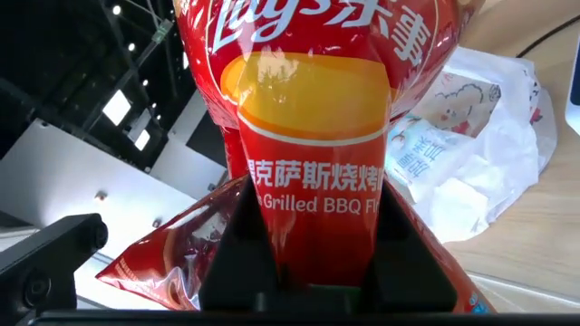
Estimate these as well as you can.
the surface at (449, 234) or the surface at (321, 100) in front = surface at (321, 100)
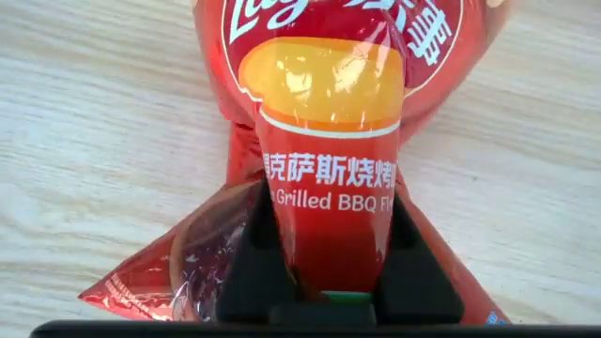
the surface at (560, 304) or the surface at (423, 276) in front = surface at (423, 276)
